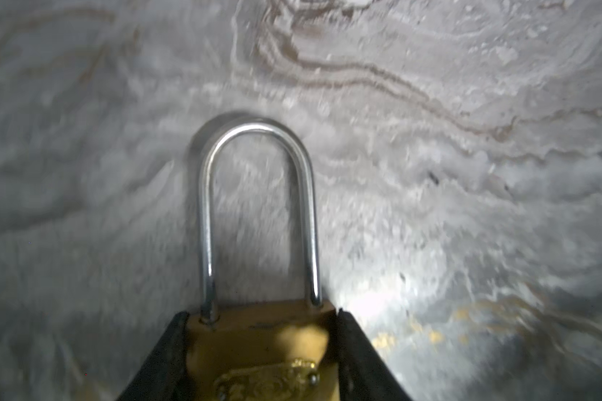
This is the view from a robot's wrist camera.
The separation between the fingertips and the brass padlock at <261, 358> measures 1.0 cm.
